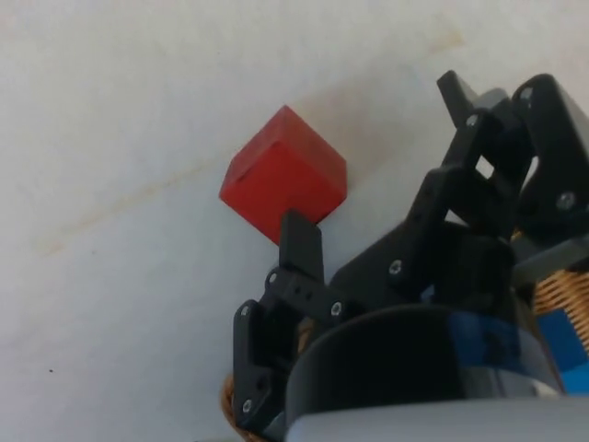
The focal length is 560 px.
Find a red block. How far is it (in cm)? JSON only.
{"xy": [284, 175], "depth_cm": 28.4}
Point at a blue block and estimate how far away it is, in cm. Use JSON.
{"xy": [563, 343], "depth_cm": 33.6}
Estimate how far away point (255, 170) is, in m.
0.28
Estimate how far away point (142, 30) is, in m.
0.30
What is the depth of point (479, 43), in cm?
29.4
